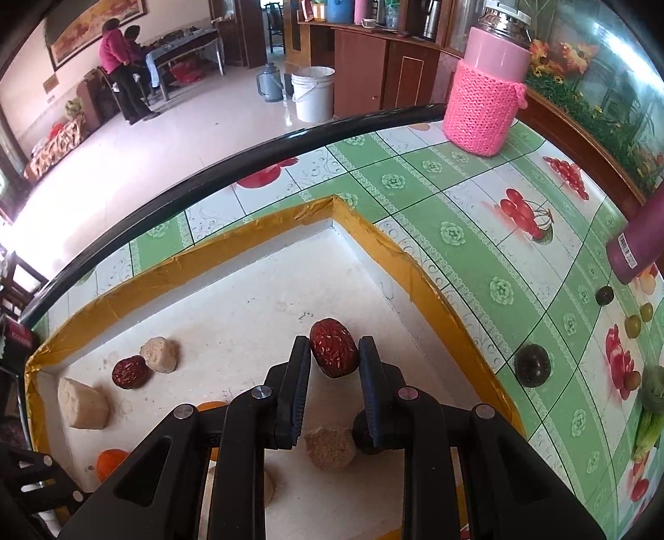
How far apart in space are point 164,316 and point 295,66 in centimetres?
221.1

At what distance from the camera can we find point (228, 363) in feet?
0.435

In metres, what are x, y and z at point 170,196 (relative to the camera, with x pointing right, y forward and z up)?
(-0.145, 0.192, 0.067)

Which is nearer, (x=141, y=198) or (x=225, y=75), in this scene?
(x=141, y=198)

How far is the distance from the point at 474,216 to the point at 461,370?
139 mm

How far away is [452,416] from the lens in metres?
0.068

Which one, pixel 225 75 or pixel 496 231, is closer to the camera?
pixel 496 231

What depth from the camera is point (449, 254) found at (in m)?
0.172

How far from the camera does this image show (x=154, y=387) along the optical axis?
0.121m

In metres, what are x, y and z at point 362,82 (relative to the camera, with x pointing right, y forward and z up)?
(0.164, 1.110, 1.008)

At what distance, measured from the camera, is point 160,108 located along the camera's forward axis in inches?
81.46

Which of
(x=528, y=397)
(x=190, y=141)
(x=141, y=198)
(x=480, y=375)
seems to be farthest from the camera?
(x=190, y=141)

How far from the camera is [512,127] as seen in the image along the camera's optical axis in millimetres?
298

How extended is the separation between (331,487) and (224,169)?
250 millimetres

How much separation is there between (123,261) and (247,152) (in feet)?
0.495

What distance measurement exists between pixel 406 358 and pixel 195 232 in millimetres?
175

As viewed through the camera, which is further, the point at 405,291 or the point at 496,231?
the point at 496,231

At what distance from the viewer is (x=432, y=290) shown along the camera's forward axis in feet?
0.358

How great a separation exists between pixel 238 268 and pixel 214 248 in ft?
0.085

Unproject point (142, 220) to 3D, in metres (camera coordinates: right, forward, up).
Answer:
(-0.166, 0.179, 0.045)

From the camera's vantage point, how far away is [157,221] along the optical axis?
186mm

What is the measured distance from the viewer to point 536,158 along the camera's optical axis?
0.259 m

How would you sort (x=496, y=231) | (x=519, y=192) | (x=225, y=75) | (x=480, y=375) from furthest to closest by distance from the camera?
(x=225, y=75)
(x=519, y=192)
(x=496, y=231)
(x=480, y=375)
